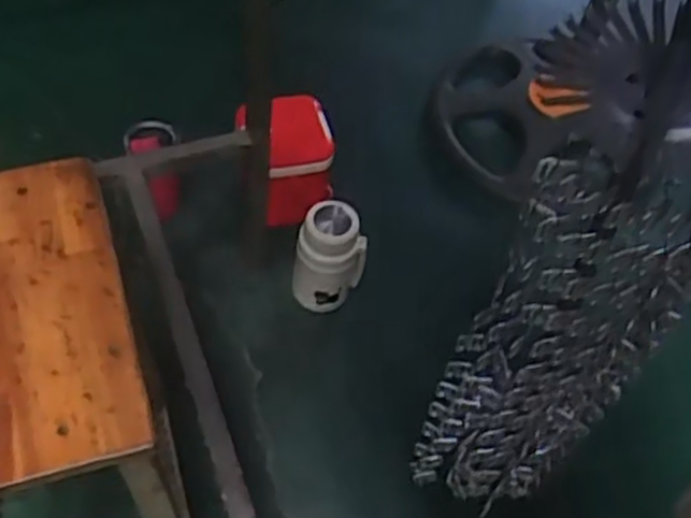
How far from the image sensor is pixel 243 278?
4.578ft

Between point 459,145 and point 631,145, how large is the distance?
99.7cm

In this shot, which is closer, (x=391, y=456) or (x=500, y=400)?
(x=500, y=400)

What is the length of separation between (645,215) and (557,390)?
289 millimetres

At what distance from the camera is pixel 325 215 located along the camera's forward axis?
1.255 m

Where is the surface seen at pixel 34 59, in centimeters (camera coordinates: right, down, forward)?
(-59.5, -38.2, 157.1)

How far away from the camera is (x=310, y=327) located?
1386 mm

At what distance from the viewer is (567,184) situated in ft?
2.176

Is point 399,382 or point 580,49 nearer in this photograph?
point 399,382

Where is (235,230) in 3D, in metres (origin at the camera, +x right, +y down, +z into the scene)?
(-0.187, -0.049, 1.407)

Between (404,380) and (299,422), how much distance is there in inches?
7.59

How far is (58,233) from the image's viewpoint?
2.328ft

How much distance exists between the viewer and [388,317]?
141.8 cm

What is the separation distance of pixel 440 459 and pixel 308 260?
0.365 metres

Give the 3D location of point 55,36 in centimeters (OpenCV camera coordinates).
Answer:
(-54.9, -42.2, 155.3)

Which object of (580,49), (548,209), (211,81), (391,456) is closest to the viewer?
(548,209)

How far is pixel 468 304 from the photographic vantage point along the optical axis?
144.8 cm

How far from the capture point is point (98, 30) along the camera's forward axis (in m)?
1.577

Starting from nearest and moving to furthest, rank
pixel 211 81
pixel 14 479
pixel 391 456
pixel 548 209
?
pixel 14 479 < pixel 548 209 < pixel 391 456 < pixel 211 81

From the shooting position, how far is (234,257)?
1401mm

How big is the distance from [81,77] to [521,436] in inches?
44.08

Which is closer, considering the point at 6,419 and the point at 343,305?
the point at 6,419

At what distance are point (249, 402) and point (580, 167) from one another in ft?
2.551
